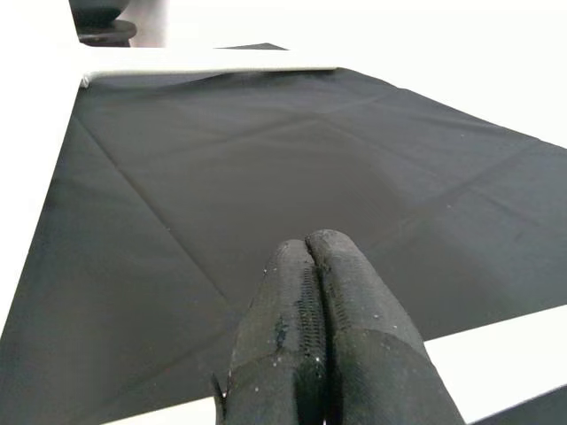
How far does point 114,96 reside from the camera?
1.655 feet

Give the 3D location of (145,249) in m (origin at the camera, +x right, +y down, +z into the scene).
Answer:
(-0.100, 0.026, 0.261)

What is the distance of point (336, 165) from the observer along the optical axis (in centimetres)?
38.9

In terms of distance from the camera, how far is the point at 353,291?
6.7 centimetres

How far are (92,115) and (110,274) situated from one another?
291 millimetres

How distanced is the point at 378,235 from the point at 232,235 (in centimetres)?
11.7

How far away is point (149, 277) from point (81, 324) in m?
0.047

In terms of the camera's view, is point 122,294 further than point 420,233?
No

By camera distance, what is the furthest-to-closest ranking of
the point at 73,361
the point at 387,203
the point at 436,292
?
the point at 387,203
the point at 436,292
the point at 73,361

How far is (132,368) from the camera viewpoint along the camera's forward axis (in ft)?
0.615

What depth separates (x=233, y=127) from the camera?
0.452 m

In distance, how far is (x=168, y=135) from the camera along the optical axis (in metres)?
0.420

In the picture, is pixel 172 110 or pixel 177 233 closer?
pixel 177 233

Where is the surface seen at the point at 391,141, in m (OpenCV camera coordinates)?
(0.133, -0.089, 0.450)

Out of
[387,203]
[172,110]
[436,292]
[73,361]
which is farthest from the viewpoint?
[172,110]

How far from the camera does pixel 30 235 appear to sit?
0.256 meters

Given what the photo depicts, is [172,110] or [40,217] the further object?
[172,110]

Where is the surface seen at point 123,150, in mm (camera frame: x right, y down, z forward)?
(-170, -65, 381)

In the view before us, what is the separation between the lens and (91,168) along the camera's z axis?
346 millimetres

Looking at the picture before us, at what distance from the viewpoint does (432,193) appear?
0.354 m

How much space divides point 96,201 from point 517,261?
346 mm

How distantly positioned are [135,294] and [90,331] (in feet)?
0.107

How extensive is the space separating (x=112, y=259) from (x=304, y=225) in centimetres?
14.4
